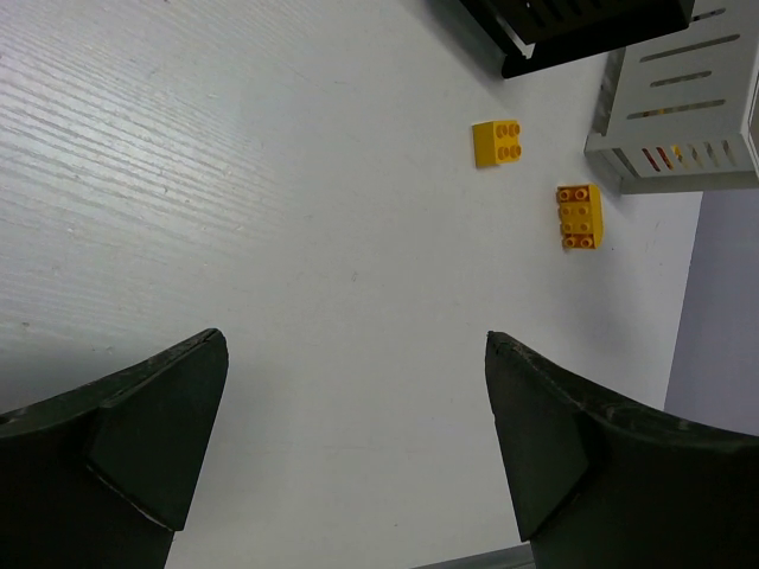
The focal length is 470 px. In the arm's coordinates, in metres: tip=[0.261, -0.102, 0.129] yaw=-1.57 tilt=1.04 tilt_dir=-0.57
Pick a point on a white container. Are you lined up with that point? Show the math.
White container: pixel (681, 133)
Where the gripper would land if lowered straight down: (204, 309)
Error right in the image ~ 0.391 m
Error up in the image ~ 0.135 m
Image right, in the arm's axes = (cos(yaw), sin(yaw)) = (cos(-1.57), sin(-1.57)) = (0.001, -1.000)
Image up, in the arm's axes = (-sin(yaw), cos(yaw)) = (1.000, 0.001)
Move = error right * image right + error up * image up = 0.391 * (0.001, -1.000) + 0.135 * (1.000, 0.001) = (0.135, -0.391) m
New position = tip + move = (0.261, -0.102) + (0.135, -0.391) = (0.396, -0.493) m
Distance to move = sqrt(0.135**2 + (-0.391)**2) = 0.414 m
Lined up (within 0.02 m)? 0.414 >= 0.02, so no
